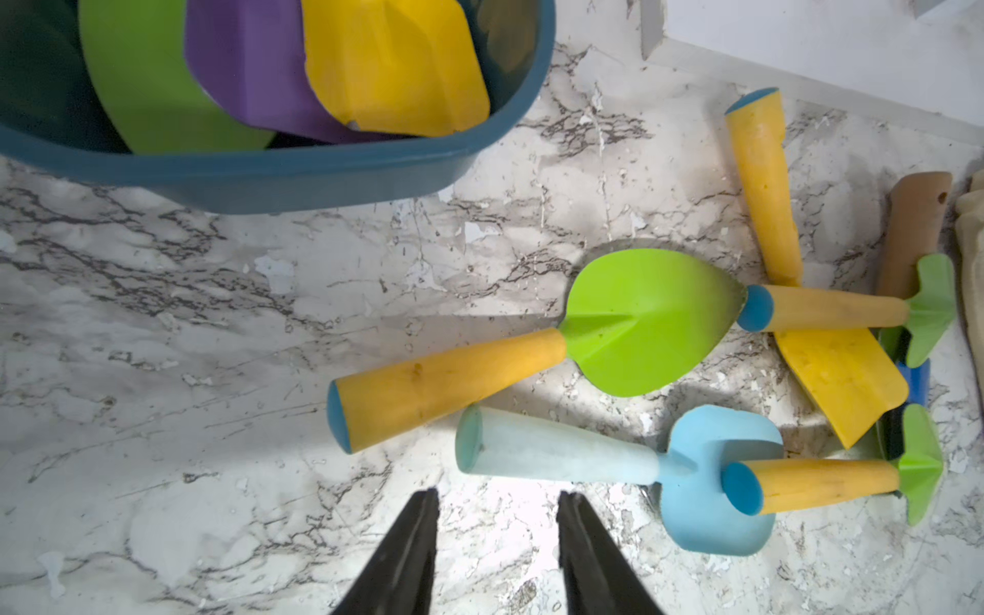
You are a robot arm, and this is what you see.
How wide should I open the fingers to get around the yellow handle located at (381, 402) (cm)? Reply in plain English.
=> In reality, the yellow handle located at (381, 402) is 2.2 centimetres wide.
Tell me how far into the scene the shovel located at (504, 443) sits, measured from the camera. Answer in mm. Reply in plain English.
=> The camera is separated from the shovel located at (504, 443) by 135 millimetres.
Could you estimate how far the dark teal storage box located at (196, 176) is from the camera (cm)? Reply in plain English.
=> From the viewpoint of this photo, the dark teal storage box located at (196, 176) is 8.5 centimetres away.
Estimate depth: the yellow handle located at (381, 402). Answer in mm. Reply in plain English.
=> Seen from the camera, the yellow handle located at (381, 402) lies at a depth of 121 millimetres.
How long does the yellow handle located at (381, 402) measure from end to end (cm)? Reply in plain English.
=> In real life, the yellow handle located at (381, 402) is about 10.1 centimetres long.
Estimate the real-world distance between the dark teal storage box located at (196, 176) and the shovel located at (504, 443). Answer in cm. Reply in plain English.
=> In the real scene, the dark teal storage box located at (196, 176) and the shovel located at (504, 443) are separated by 12.2 centimetres, point to point.
